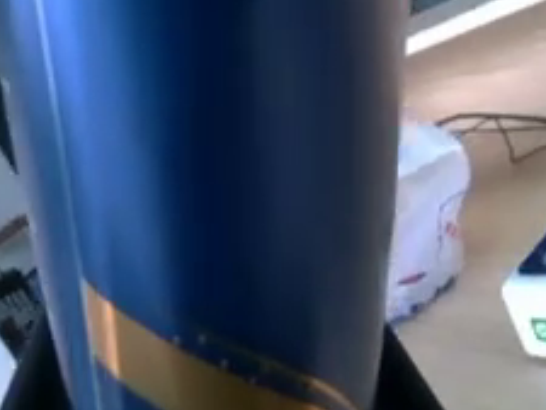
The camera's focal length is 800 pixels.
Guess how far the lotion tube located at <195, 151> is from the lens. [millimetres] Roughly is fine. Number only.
51

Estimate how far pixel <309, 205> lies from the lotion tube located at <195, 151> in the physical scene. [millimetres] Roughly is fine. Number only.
9

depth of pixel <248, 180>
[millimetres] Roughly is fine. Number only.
53

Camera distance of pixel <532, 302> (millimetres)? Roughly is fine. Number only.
485

